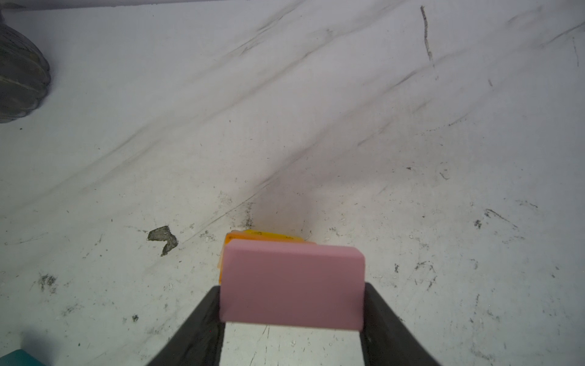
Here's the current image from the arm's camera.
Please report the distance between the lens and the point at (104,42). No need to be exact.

about 0.25m

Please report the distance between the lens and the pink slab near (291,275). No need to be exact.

about 0.08m

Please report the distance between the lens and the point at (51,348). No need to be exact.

about 0.20m

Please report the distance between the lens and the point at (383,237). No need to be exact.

about 0.21m

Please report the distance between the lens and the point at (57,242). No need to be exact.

about 0.21m

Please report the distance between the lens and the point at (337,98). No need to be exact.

about 0.24m

